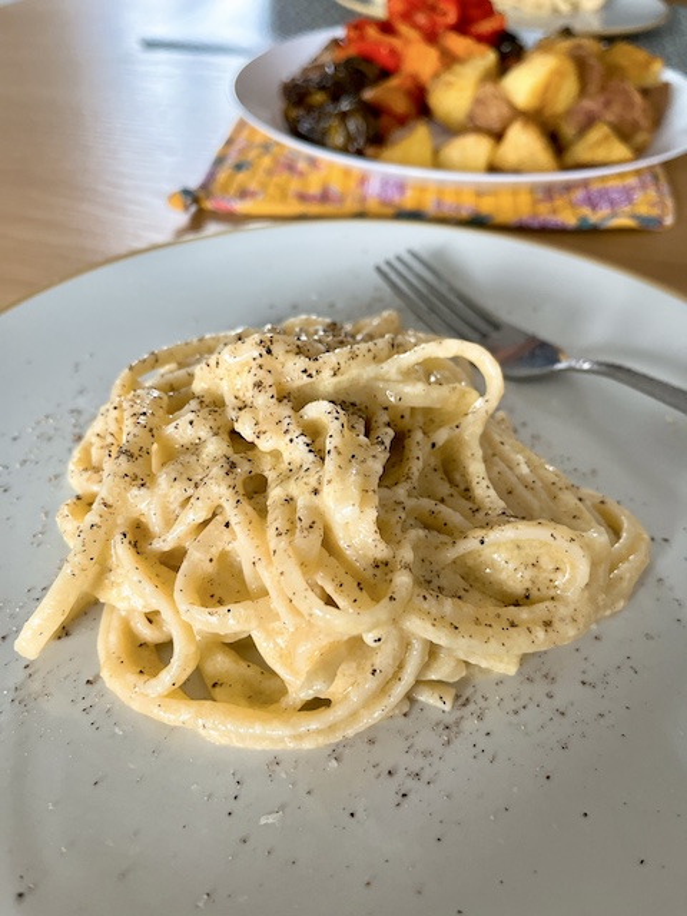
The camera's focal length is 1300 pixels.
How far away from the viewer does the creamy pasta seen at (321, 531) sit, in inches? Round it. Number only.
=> 12
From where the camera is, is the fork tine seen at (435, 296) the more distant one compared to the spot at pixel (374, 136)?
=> no
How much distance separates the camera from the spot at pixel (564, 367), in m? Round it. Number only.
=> 0.36
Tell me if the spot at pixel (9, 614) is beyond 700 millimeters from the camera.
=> no
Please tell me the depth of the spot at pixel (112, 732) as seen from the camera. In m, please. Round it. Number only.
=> 0.29
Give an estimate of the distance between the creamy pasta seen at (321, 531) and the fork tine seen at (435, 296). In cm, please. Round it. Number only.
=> 11
